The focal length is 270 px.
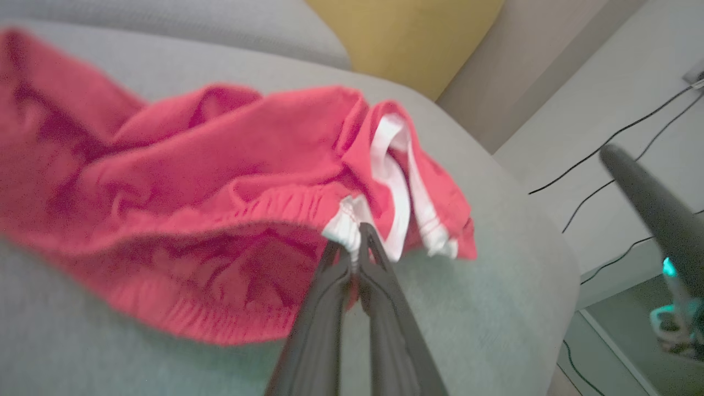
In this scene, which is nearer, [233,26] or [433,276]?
[433,276]

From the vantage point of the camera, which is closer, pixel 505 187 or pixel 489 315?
pixel 489 315

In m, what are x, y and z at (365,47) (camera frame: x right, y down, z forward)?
(0.031, -0.391, 0.634)

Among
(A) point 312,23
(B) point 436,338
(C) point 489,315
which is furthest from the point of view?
(A) point 312,23

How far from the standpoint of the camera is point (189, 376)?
106 millimetres

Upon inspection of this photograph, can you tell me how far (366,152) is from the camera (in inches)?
6.21

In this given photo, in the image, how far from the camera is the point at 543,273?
324 mm

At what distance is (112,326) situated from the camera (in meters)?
0.102

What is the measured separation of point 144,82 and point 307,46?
0.431 m

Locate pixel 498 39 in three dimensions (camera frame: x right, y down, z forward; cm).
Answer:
(38.8, -45.8, 69.8)

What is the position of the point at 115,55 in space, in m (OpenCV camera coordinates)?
(-0.184, -0.120, 0.198)

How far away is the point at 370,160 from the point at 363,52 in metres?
0.600

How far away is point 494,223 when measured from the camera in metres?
0.328

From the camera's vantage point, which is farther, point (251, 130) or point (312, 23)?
point (312, 23)

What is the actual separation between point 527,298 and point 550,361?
0.060 metres

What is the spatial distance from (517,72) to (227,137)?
2.642 ft

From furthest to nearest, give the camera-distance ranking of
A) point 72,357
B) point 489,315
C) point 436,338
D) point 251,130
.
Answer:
point 489,315 > point 436,338 > point 251,130 > point 72,357

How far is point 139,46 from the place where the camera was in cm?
22.2

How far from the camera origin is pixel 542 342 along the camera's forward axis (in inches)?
9.74

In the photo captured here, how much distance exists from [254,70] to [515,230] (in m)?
0.371

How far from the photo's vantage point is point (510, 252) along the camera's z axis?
309mm

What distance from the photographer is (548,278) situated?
32.5cm

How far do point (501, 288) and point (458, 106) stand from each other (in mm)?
698
